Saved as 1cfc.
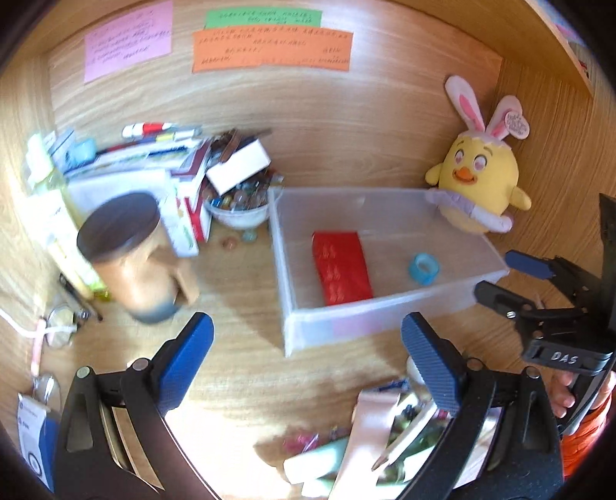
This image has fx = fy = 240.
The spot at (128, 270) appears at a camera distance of 14.8 centimetres.
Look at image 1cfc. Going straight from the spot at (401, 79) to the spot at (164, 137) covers 34.3 centimetres.
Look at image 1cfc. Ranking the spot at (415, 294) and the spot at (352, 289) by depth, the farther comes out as the spot at (352, 289).
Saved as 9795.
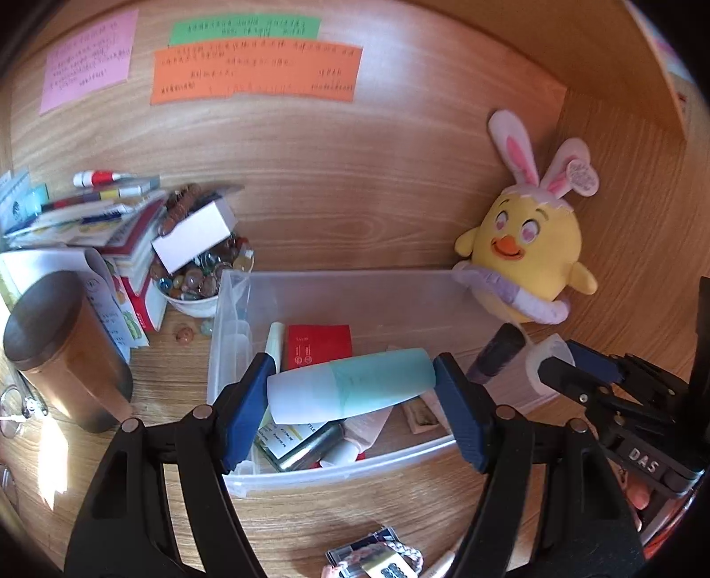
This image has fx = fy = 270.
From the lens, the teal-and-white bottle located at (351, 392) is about 10.2 centimetres away.
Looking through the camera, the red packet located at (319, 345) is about 22.8 centimetres away.
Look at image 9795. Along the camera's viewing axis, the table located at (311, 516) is 14.2 centimetres out.
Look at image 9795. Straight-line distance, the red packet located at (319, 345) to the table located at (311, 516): 14.2 centimetres.
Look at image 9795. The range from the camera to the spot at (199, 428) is 6.3 centimetres.
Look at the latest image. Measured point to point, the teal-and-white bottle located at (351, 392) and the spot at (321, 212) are 24.6 centimetres apart.
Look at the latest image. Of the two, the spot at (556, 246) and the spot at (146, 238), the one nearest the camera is the spot at (146, 238).
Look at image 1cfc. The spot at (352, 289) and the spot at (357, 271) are 2.3 centimetres apart.
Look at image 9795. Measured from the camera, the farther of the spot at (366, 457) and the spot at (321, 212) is the spot at (321, 212).
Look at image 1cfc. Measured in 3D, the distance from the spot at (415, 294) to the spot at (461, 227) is 19.1 centimetres.
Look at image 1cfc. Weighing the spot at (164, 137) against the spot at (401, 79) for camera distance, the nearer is the spot at (164, 137).
